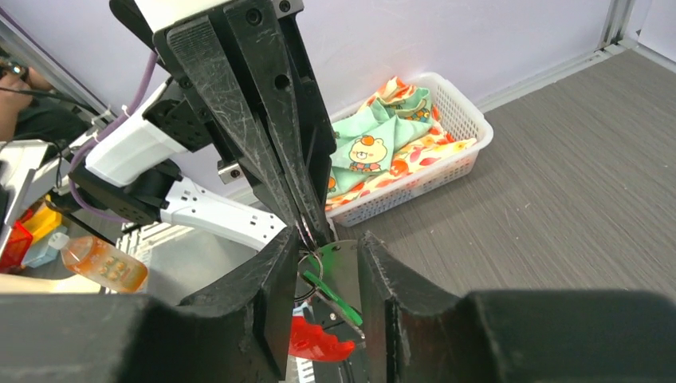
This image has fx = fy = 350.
The bottle located at [92, 258] would fall on which page of a book spread, right or left, if the image is printed as-is? -> Left
If you swept your gaze across the photo from one side edge to the other, which edge, right or left, should you start from to reach the bottle located at [92, 258] as late as possible? -> Right
